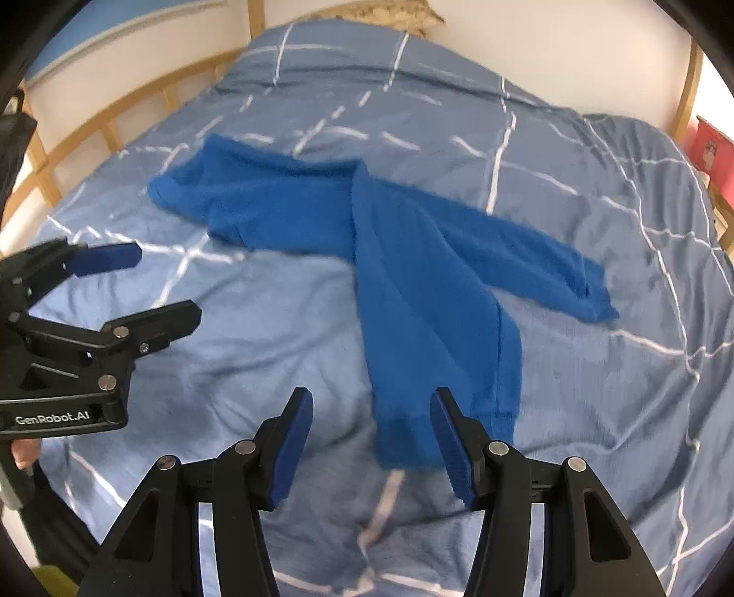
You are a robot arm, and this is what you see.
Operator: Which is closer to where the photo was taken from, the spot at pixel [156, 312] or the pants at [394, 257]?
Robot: spot at pixel [156, 312]
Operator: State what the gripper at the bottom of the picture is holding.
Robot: Nothing, its jaws are open
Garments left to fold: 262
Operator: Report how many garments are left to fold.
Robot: There are 262 garments left to fold.
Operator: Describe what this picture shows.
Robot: A bright blue garment lies spread out on a bed with blue, white-lined bedding, with one black gripper open at the bottom and another at the left edge.
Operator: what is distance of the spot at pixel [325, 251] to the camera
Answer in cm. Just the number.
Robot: 27.0
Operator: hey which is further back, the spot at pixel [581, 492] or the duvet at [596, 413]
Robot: duvet at [596, 413]
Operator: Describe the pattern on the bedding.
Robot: The bedding has thin white lines, some broken, crossing in a loose grid.
